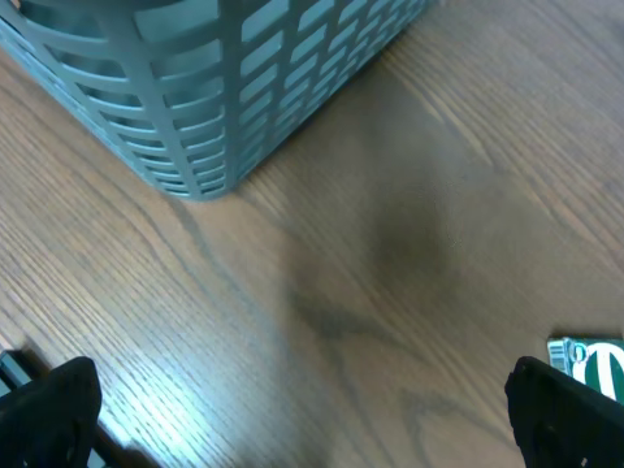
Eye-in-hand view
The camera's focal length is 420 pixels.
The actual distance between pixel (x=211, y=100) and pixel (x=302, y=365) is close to 0.216 m.
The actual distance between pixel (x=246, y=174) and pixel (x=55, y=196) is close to 0.155 m.
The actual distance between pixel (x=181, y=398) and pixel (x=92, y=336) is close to 0.081 m.
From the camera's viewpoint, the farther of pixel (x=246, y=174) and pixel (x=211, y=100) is pixel (x=246, y=174).
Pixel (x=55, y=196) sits 0.333 m from the camera.
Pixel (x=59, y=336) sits 0.306 m from the camera.
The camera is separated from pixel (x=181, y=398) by 0.306 m.
